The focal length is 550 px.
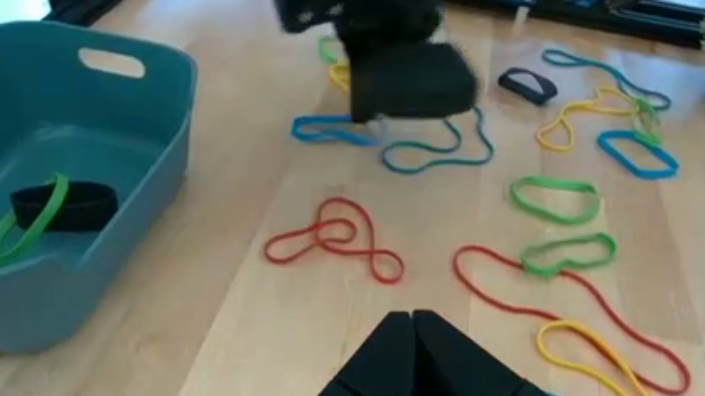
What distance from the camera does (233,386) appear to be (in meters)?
0.27

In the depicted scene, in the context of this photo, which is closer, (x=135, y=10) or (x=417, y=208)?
(x=417, y=208)

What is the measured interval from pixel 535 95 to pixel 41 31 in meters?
0.40

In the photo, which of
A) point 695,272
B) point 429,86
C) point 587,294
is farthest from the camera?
point 695,272

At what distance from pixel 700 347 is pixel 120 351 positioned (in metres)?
0.34

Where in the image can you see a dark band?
(71, 204)

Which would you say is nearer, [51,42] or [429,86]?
[429,86]

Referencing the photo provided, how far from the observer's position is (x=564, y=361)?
0.996 ft

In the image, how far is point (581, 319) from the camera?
0.33 metres

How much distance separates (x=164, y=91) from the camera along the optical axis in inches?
14.63

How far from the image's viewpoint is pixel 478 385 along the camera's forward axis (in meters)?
0.07

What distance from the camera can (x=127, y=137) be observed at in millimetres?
398

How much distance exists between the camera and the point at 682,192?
0.44m

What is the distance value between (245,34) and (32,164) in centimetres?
25.6

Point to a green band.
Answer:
[26, 218]

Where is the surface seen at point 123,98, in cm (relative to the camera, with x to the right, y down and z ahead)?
(-16.0, -6.9, 38.4)

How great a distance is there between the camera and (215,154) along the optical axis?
1.346 ft

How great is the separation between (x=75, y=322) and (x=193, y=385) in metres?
0.07

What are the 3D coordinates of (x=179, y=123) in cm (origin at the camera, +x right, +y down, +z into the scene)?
(-11.9, -5.0, 37.8)
